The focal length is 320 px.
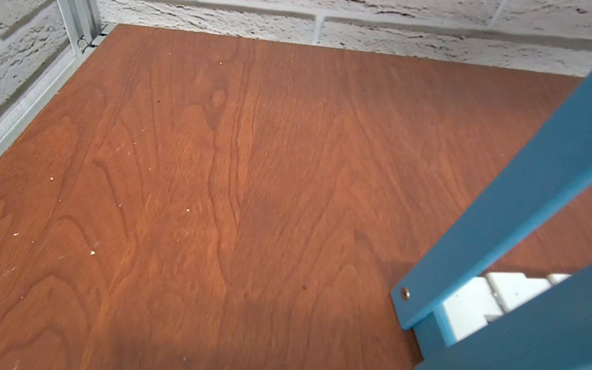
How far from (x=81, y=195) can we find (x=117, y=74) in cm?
15.5

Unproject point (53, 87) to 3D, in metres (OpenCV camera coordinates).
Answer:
(-0.276, -0.106, 0.326)

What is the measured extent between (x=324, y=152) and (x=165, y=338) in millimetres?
179

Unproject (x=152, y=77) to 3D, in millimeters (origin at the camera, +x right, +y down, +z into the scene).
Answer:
(-144, -101, 307)

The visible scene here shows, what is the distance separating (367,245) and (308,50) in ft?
0.808

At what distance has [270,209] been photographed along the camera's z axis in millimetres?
219

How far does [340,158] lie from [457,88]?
0.558ft

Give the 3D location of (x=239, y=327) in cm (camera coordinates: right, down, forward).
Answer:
(-3.0, 7.1, 16.1)

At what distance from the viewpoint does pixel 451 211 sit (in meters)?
0.249

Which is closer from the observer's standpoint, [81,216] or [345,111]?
[81,216]

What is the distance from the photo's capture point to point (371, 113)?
316 millimetres

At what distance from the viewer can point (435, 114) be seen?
0.331 m

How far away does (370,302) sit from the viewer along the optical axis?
0.612ft

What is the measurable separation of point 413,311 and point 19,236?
0.234 meters

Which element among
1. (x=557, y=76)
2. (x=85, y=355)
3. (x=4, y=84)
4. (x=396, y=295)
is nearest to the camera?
(x=85, y=355)

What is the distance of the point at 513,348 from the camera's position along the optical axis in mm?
115

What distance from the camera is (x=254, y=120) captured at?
0.284 meters

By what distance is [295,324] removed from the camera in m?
0.168

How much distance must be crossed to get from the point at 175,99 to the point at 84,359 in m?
0.219

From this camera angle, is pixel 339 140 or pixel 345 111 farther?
pixel 345 111

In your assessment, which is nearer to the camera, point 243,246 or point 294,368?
point 294,368

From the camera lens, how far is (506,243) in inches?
4.95

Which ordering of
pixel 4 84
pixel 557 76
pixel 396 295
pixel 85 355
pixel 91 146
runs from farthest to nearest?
pixel 557 76, pixel 4 84, pixel 91 146, pixel 396 295, pixel 85 355
